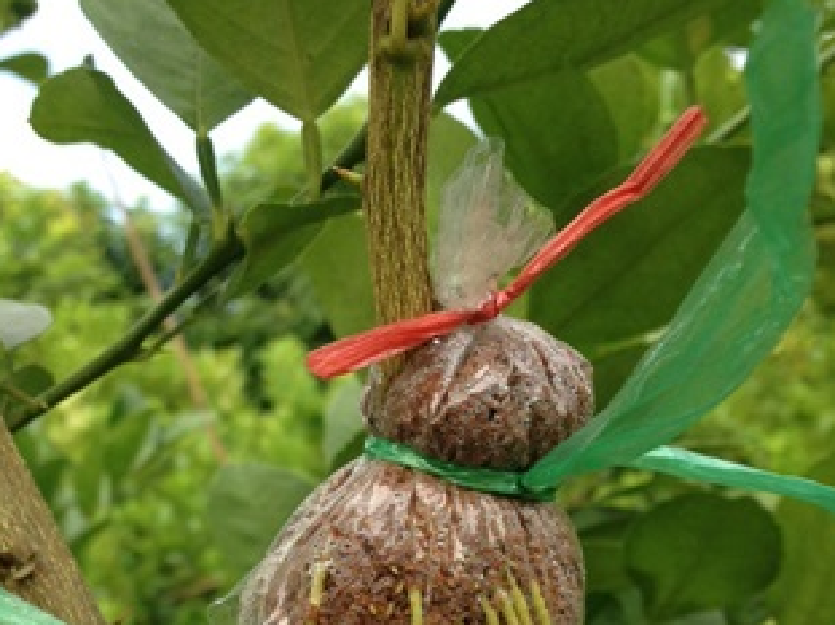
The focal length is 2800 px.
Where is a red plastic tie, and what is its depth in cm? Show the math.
Position in the image: (527, 272)
Endpoints: (318, 376), (704, 127)
Span in the image = √((704 - 318)² + (376 - 127)²) = 459 px
Real span ≈ 8.2 cm
Depth = focal length · real span / span in the image = 2800 · 8.2 / 459 = 50.0 cm
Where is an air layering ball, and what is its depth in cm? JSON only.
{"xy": [430, 591], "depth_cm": 49.5}
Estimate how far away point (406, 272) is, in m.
0.507
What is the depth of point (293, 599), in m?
0.508
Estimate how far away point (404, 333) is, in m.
0.500
